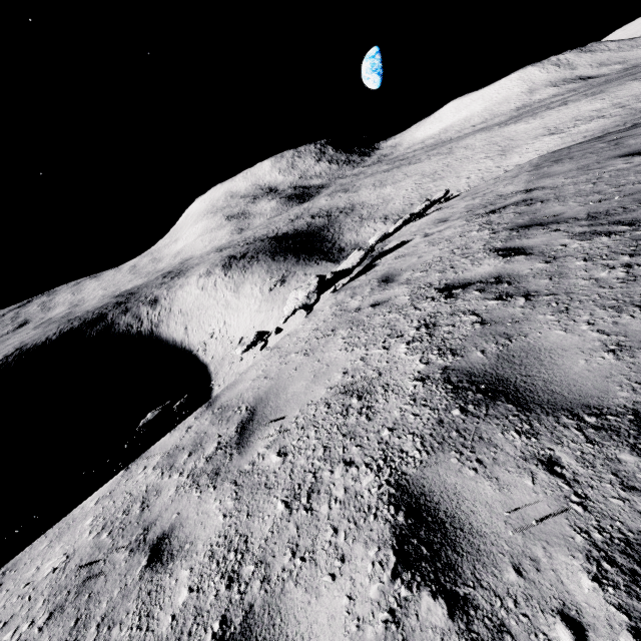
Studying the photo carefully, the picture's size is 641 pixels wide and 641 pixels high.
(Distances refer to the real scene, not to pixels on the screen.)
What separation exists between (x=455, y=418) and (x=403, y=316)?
216cm

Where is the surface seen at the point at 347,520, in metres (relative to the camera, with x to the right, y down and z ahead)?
(0.15, 1.15, 1.85)

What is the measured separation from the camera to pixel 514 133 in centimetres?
7700

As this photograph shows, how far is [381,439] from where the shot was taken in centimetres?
232

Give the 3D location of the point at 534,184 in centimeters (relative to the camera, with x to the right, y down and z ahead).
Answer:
(513, -326, 769)

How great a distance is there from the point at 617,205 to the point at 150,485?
697 centimetres

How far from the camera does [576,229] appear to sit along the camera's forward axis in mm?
4297

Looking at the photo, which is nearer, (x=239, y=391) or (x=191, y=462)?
(x=191, y=462)

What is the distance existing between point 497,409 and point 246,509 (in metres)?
1.91

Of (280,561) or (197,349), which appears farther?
(197,349)

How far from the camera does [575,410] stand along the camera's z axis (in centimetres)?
189

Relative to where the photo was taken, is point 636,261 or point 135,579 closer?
point 135,579

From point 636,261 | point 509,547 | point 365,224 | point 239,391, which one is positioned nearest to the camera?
point 509,547

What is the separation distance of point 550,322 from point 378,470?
1.97 m

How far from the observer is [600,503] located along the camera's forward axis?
1.43m

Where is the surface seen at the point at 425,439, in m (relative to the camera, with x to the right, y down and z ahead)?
(0.69, 0.79, 2.12)

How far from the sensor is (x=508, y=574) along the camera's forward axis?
52.5 inches

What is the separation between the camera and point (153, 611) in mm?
1958

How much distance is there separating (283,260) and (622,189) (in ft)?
218

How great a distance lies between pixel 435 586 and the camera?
4.57 feet

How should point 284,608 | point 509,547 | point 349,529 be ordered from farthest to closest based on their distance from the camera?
1. point 349,529
2. point 284,608
3. point 509,547

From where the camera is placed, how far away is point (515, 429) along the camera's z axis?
1933 mm

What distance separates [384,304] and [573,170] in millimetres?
6306
